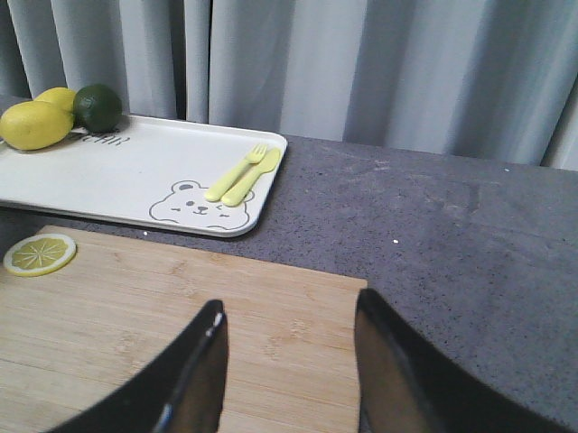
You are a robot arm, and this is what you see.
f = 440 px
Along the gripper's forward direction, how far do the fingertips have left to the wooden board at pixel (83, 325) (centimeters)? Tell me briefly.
19.4 cm in the pointing direction.
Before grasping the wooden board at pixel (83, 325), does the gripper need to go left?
Yes
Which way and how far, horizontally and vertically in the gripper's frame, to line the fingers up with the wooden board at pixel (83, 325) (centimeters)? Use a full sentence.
The gripper should go 16.2 cm to the left and 13.8 cm down.
